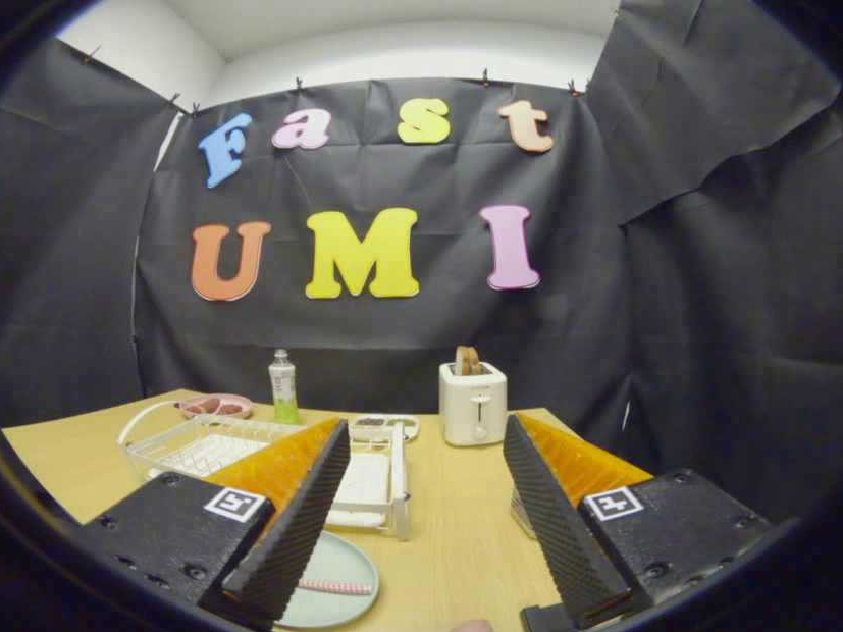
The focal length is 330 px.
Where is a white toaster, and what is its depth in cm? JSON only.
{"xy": [473, 393], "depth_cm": 57.4}
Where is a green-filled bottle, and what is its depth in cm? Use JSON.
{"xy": [282, 370], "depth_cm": 64.8}
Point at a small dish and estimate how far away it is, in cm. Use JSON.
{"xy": [232, 406], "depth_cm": 69.7}
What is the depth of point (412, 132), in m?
1.01
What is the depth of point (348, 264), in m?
0.95
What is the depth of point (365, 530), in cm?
26.7
